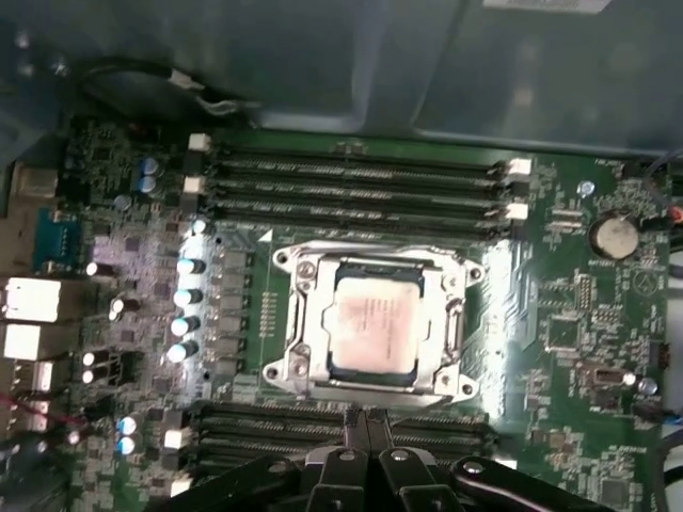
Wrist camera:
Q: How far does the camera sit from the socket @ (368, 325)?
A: 0.200 m
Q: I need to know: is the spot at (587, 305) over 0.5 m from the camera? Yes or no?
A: no
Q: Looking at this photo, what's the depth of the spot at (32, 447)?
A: 0.198 m
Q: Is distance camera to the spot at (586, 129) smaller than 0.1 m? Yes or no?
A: no
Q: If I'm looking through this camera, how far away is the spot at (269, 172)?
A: 0.208 m
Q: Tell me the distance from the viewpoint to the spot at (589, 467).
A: 0.205 m
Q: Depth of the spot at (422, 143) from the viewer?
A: 0.210 m
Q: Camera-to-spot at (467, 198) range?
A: 0.208 m
